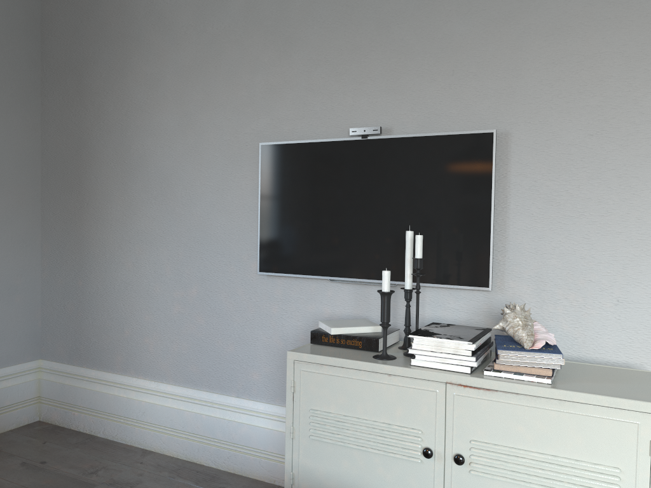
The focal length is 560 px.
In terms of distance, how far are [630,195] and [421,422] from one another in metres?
1.06

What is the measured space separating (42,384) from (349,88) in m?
2.50

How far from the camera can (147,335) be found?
3.00m

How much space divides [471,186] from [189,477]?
6.08 feet

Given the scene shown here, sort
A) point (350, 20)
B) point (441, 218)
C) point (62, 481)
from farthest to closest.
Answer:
point (62, 481) > point (350, 20) > point (441, 218)

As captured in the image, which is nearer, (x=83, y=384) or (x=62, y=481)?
(x=62, y=481)

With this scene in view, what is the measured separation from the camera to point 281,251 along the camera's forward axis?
2.56 meters

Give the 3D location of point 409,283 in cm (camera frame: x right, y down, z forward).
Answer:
(31, 16, 206)

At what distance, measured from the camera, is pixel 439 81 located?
225 cm

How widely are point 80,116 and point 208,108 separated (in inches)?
36.2

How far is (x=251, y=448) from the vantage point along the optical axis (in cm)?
266

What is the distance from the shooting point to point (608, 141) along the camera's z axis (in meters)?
1.98

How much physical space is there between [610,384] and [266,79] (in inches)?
73.9

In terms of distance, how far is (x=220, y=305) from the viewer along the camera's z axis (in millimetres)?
2772

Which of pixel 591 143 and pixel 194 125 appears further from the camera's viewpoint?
pixel 194 125

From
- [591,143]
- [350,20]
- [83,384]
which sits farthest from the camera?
[83,384]

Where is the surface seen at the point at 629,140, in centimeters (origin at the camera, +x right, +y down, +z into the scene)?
(105, -34, 195)

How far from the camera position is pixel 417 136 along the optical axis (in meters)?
2.25

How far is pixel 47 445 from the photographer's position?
2991 millimetres

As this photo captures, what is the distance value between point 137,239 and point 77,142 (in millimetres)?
719

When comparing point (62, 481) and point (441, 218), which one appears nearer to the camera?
point (441, 218)

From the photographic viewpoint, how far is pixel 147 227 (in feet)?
9.78

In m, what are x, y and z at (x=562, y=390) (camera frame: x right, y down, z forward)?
(0.67, 0.42, 1.58)
